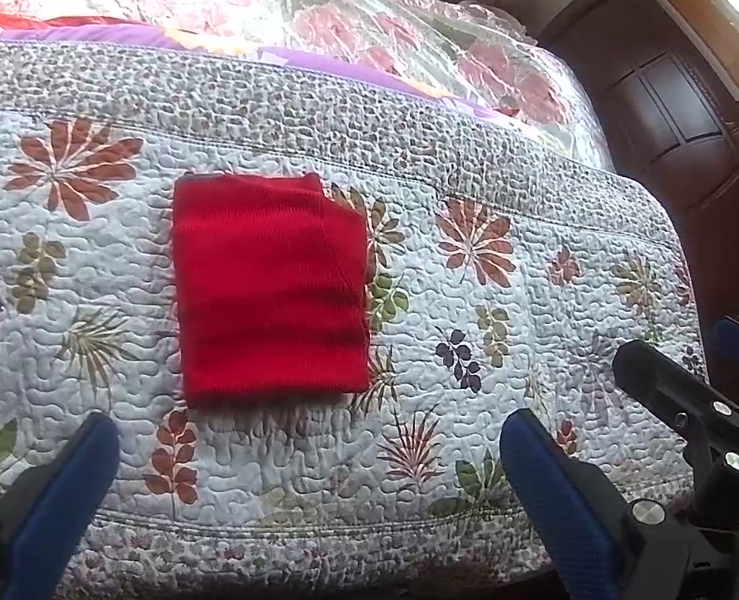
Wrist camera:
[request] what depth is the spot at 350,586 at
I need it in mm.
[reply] Approximately 511 mm.
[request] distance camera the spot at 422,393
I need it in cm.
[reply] Depth: 58.3 cm.
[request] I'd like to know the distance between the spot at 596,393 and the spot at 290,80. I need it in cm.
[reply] Estimated: 70.6 cm.
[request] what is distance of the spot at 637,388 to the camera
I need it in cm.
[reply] Around 14.2 cm.
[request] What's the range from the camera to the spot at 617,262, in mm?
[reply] Estimated at 823 mm.
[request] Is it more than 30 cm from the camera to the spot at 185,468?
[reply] yes
